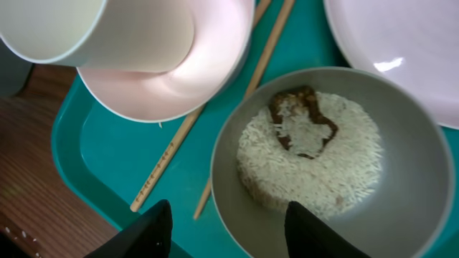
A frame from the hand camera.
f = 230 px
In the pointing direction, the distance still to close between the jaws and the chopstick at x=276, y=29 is 10 centimetres.
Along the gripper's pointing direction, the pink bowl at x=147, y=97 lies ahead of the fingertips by 8 centimetres.
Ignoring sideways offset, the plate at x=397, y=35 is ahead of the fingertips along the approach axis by 8 centimetres.
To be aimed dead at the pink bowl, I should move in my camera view up.
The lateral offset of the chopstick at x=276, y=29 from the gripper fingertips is 3 centimetres right.
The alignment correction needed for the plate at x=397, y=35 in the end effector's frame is 11 centimetres right and 6 centimetres up.
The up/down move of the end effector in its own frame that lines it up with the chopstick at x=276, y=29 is 7 centimetres up.
